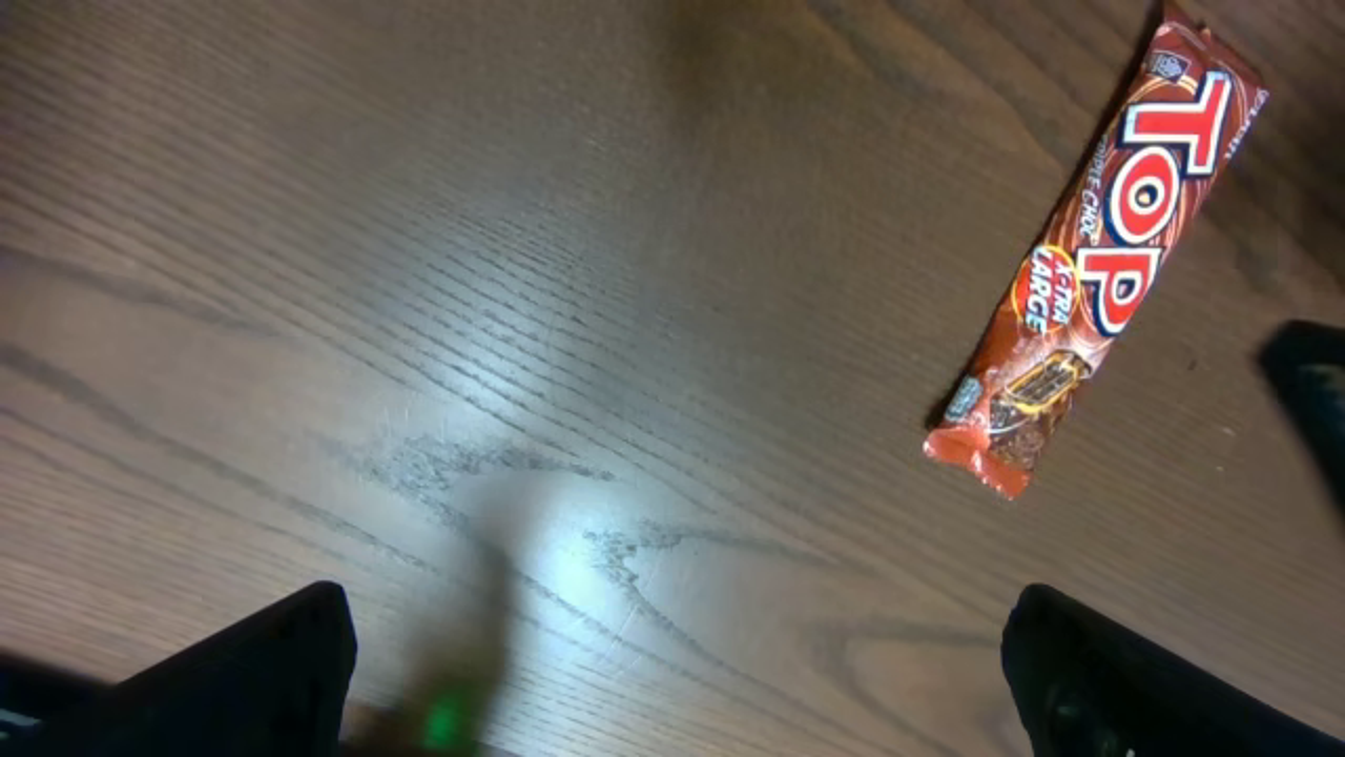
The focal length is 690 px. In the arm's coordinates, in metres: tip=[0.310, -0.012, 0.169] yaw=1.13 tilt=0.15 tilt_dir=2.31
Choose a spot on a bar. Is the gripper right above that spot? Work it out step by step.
Bar: pixel (1093, 253)
Where the gripper would land: (648, 322)
Offset right in the image: about 0.159 m
Offset up in the image: about 0.031 m
Image right, in the arm's axes = (cos(yaw), sin(yaw)) = (cos(1.13), sin(1.13)) = (0.427, 0.904)
Image up, in the arm's axes = (-sin(yaw), cos(yaw)) = (-0.904, 0.427)
Move = offset right * image right + offset up * image up = 0.159 * (0.427, 0.904) + 0.031 * (-0.904, 0.427) = (0.040, 0.157) m
New position = tip + move = (0.310, -0.012) + (0.040, 0.157) = (0.350, 0.145) m
Length of the move = sqrt(0.040^2 + 0.157^2) = 0.162 m
Lined up (within 0.02 m)? 0.162 >= 0.02, so no
